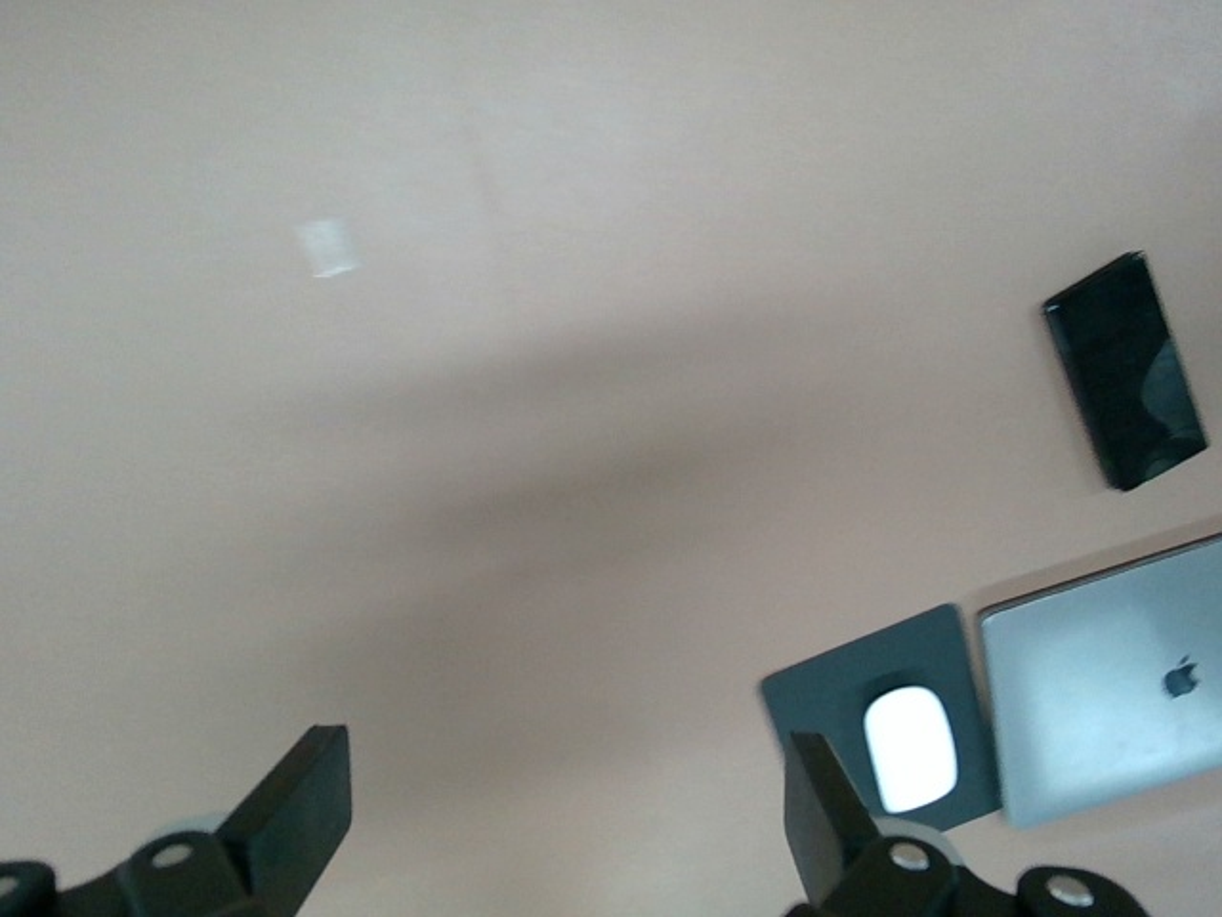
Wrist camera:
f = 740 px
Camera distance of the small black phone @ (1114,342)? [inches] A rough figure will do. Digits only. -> 20
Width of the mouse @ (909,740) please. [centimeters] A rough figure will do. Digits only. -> 6
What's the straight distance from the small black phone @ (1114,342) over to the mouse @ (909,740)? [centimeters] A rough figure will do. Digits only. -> 32
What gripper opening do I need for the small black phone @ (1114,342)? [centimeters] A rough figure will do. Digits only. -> 8
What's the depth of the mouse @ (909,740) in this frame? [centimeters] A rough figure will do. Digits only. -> 56
